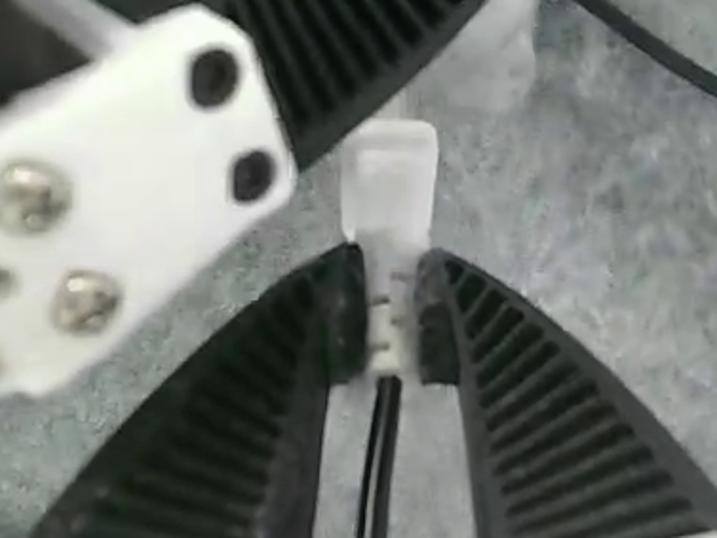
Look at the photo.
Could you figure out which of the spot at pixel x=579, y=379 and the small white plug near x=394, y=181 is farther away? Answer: The small white plug near x=394, y=181.
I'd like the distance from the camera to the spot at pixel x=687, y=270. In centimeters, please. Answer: 26.5 cm.
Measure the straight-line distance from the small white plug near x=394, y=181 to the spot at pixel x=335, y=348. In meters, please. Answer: 0.035 m.
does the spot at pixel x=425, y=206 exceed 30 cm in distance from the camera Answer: No.
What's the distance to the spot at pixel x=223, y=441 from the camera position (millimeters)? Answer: 103 mm.
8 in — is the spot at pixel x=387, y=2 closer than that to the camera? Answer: Yes.
